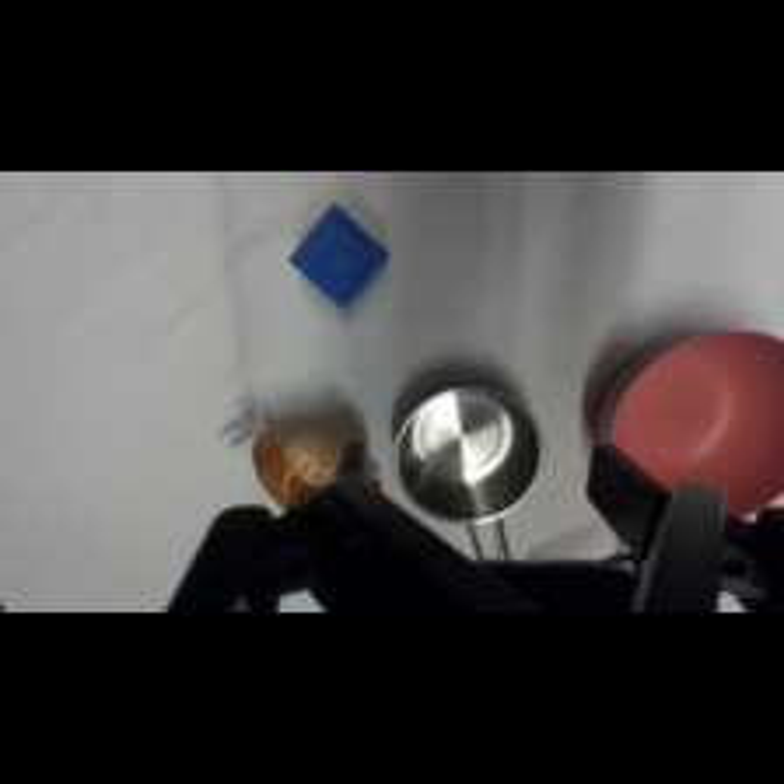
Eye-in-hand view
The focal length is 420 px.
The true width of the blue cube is 55 millimeters.
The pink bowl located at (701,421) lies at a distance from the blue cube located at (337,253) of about 369 millimeters.
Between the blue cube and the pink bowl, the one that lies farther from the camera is the pink bowl.
